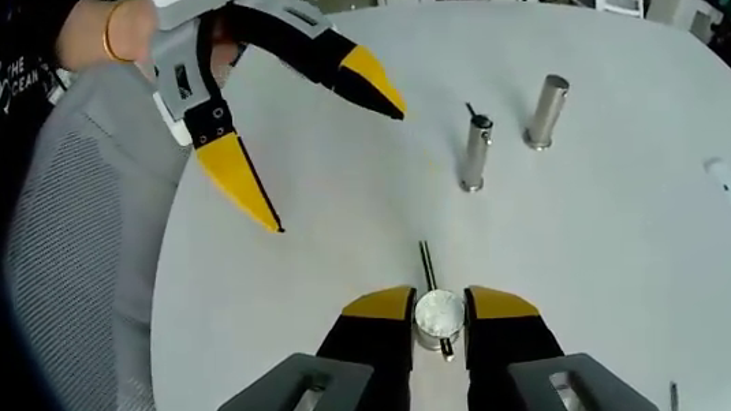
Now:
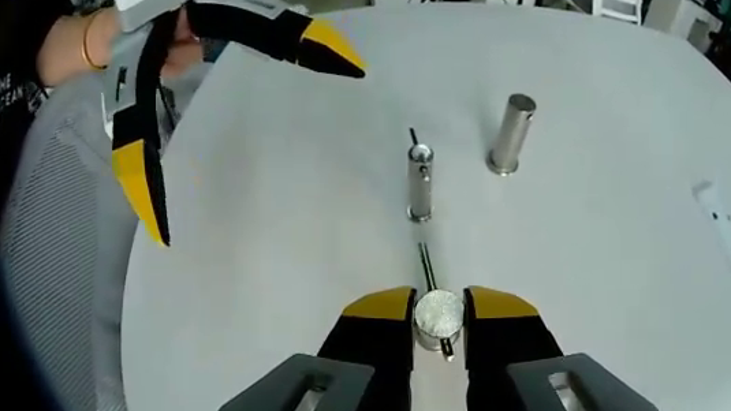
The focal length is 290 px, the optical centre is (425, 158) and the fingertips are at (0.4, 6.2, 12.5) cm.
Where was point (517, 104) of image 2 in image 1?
[554, 83]
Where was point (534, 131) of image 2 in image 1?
[561, 112]
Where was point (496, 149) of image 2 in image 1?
[533, 126]
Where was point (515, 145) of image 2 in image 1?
[550, 120]
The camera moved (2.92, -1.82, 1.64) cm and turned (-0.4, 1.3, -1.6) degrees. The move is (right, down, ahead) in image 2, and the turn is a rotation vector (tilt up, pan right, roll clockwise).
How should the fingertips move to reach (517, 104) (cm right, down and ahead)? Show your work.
In image 1: (554, 83)
Lens distortion: too large to triangulate
Depth by eye ≈ 17.7 cm
Right of the camera ≈ 5.9 cm
Down from the camera ≈ -3.5 cm
From the fingertips = (right, down, depth) - fingertips = (5.9, -3.5, 17.7) - (0.4, 6.2, 12.5) = (5.5, -9.7, 5.2) cm
Would closing now pinch that exact spot? no
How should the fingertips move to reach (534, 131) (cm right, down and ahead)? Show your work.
In image 1: (561, 112)
Lens distortion: too large to triangulate
Depth by eye ≈ 25.3 cm
Right of the camera ≈ 10.0 cm
Down from the camera ≈ -2.5 cm
From the fingertips = (right, down, depth) - fingertips = (10.0, -2.5, 25.3) - (0.4, 6.2, 12.5) = (9.6, -8.7, 12.8) cm
Would closing now pinch that exact spot? no
